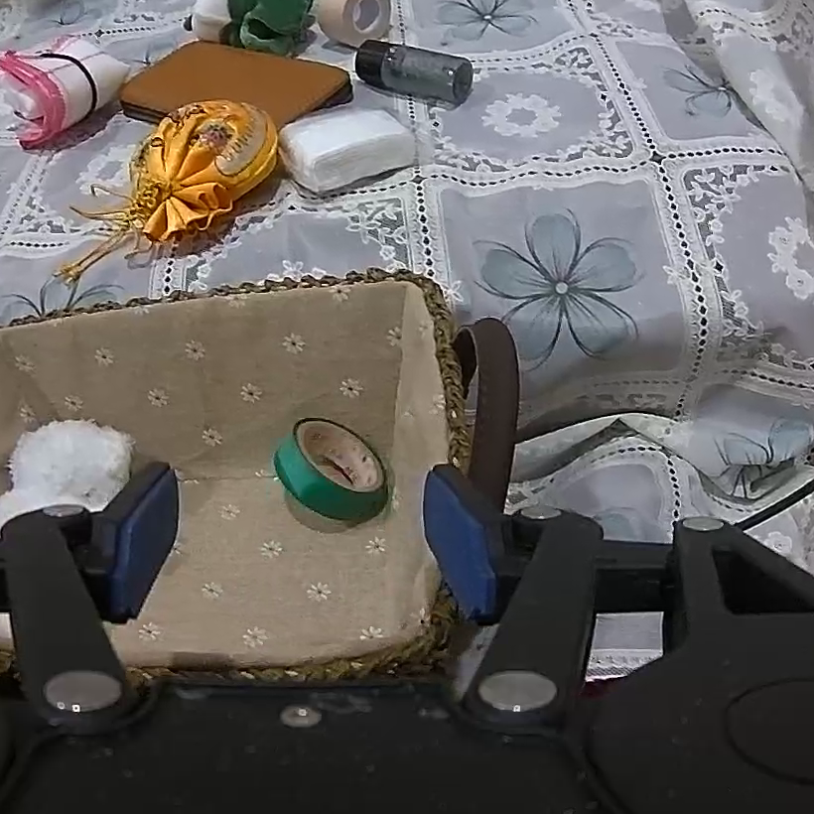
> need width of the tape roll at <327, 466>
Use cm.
The tape roll at <327, 466> is roughly 5.1 centimetres across.
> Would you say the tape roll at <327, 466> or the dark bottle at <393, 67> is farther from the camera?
In this photo, of the tape roll at <327, 466> and the dark bottle at <393, 67>, the more distant one is the dark bottle.
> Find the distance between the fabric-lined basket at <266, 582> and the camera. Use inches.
The distance from the camera to the fabric-lined basket at <266, 582> is 11.8 inches.
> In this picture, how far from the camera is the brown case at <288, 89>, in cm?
The range from the camera to the brown case at <288, 89> is 42.3 centimetres.
